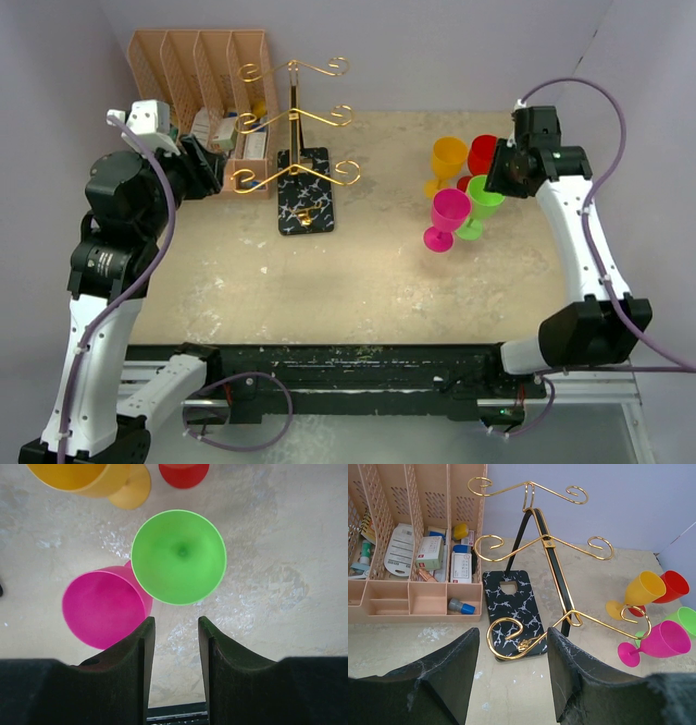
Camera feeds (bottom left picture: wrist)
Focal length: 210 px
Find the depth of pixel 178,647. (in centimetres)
Around 39.4 centimetres.
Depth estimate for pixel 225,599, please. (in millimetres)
Around 362 millimetres.
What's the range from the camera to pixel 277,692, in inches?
Around 1.5 inches.
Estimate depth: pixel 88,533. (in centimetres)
Around 35.0 centimetres.
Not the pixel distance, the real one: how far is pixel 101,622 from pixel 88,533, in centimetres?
Around 17.9 centimetres.
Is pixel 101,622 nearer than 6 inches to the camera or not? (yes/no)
No.
